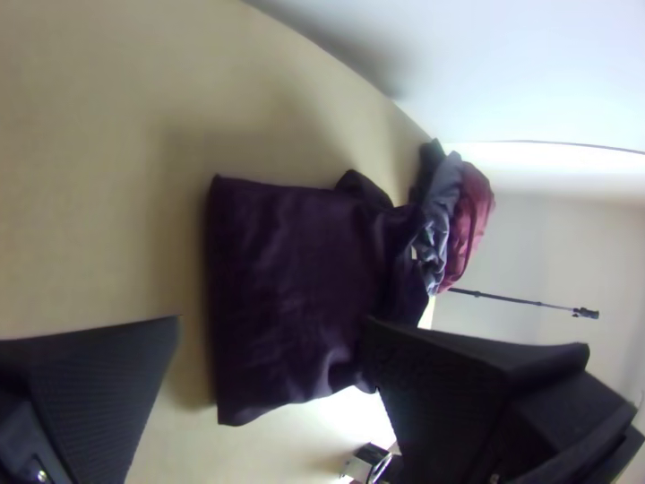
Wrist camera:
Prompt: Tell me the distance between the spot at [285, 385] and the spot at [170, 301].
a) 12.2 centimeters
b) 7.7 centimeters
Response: a) 12.2 centimeters

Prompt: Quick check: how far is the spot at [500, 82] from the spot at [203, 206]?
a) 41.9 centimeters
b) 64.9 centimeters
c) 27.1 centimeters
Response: b) 64.9 centimeters

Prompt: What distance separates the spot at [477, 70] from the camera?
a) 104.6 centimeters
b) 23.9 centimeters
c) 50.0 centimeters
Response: c) 50.0 centimeters

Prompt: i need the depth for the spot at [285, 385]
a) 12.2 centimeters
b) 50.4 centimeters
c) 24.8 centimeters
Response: c) 24.8 centimeters

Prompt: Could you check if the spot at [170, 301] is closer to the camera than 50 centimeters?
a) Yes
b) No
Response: a) Yes

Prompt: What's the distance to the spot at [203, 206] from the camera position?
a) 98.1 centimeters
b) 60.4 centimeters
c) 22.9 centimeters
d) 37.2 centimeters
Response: c) 22.9 centimeters

